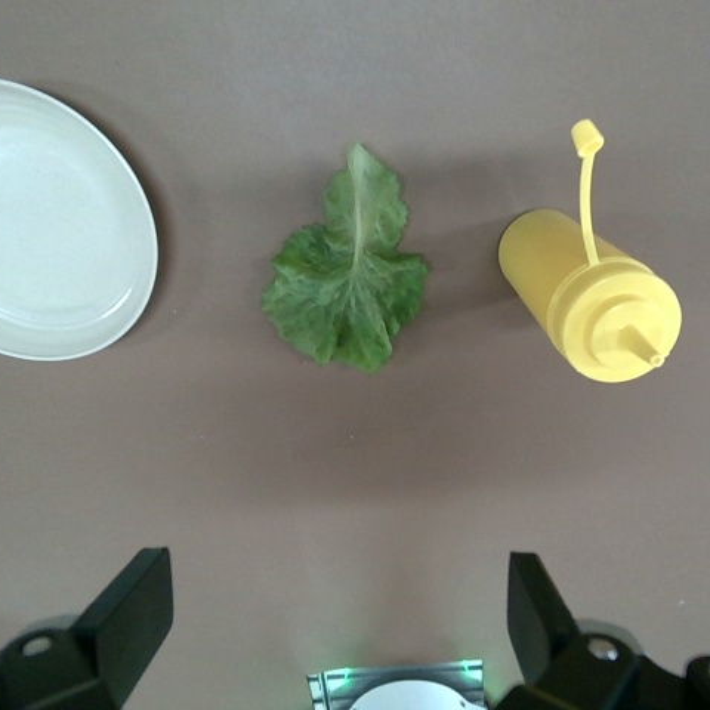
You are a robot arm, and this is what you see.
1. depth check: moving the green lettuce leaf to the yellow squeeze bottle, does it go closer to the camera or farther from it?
closer
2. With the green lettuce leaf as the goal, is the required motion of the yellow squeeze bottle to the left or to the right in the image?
left
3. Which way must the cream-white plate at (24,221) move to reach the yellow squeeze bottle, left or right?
right
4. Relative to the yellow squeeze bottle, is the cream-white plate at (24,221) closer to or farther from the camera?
farther
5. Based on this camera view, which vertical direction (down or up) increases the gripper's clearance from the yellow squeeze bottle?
down
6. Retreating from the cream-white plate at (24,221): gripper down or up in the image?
down
